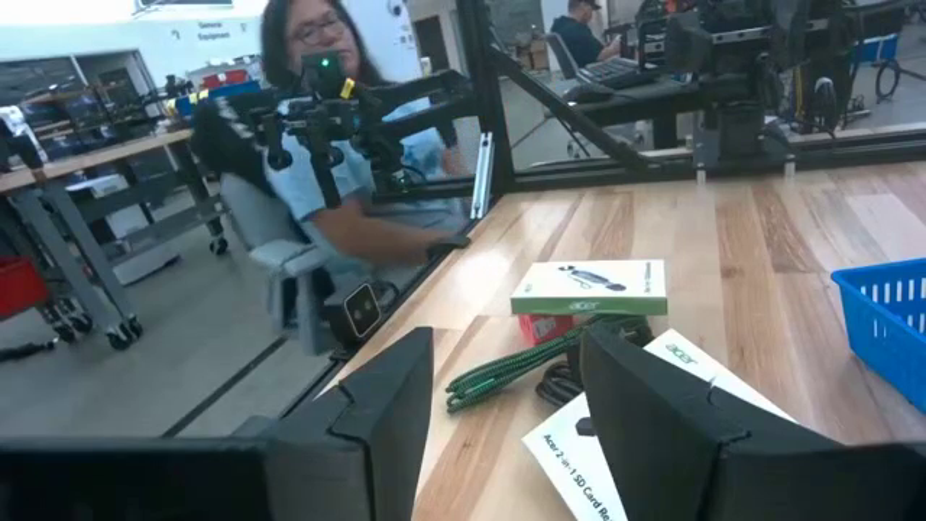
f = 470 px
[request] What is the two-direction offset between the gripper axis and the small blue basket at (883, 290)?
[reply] Move 26.9cm right and 6.9cm down.
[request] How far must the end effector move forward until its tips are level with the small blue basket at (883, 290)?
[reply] Approx. 18.9cm.
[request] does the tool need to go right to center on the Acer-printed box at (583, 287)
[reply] yes
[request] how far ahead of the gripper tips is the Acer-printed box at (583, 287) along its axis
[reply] 25.3cm more.
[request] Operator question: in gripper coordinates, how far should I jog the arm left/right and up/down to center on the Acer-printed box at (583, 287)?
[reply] It's 8.5cm right and 9.5cm down.
